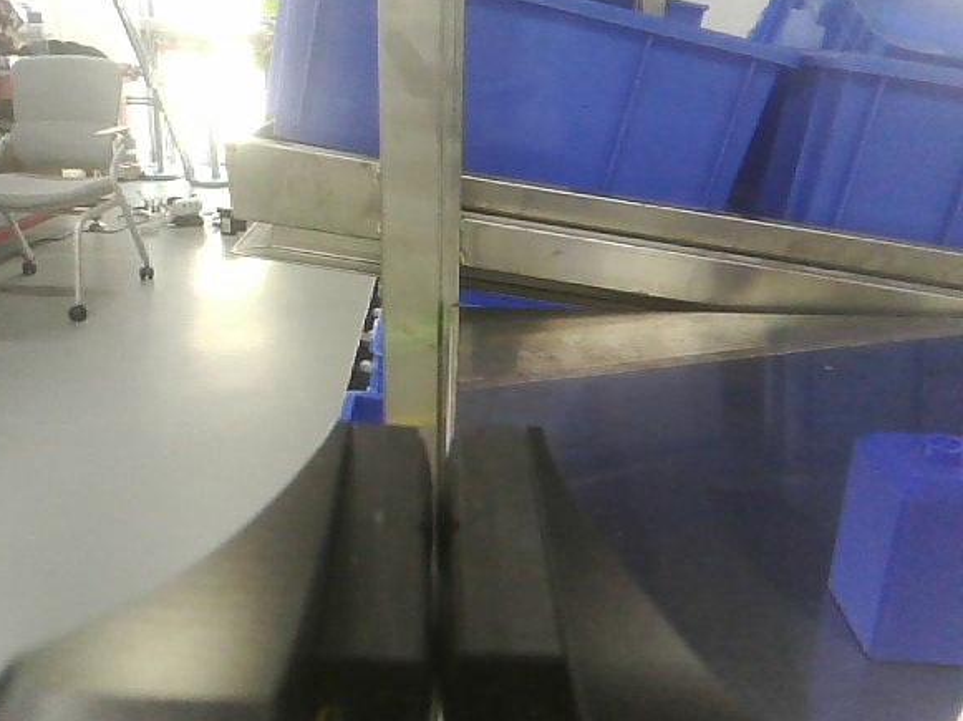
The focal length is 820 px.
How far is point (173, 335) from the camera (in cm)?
245.4
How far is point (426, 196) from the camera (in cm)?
62.3
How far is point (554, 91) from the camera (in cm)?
72.4
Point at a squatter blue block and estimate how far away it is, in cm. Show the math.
Location: (899, 554)
Endpoints: (896, 435), (896, 660)
Apparent size = 660 - 435 = 225 px
True size: about 7.9 cm
Depth = focal length * true size / apparent size = 820 * 7.9 / 225 = 28.8 cm
